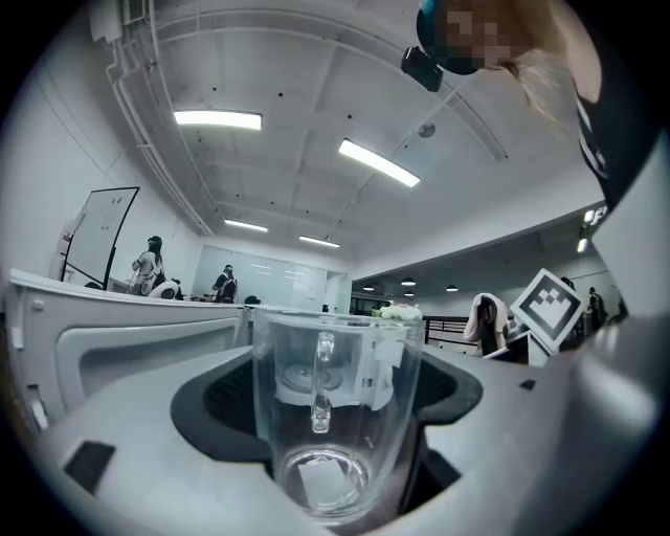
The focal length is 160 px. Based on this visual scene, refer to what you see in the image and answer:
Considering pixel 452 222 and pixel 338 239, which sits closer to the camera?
pixel 452 222

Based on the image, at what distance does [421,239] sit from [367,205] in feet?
5.888

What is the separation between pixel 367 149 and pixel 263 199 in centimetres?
384.4

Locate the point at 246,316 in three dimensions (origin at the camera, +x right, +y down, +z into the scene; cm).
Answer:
(-20.6, 11.3, 33.2)

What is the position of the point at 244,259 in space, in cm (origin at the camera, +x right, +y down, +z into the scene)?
(-319.4, -32.2, 512.7)

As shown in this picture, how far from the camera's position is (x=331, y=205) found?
4543mm

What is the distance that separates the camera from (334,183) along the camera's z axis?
11.841 ft

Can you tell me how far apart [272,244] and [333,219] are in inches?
94.88

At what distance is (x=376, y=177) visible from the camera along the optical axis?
10.515ft

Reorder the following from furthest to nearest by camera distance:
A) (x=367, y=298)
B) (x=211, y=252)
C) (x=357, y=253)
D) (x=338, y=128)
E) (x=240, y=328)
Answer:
1. (x=367, y=298)
2. (x=357, y=253)
3. (x=211, y=252)
4. (x=338, y=128)
5. (x=240, y=328)

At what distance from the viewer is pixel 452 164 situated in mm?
2361

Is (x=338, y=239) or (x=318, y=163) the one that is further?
(x=338, y=239)

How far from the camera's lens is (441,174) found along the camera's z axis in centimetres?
267.7

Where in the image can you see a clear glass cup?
[338,419]

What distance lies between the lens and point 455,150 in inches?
80.16

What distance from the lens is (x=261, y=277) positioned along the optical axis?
17.033ft

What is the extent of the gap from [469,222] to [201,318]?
3.483 m

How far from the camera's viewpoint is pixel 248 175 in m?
3.428
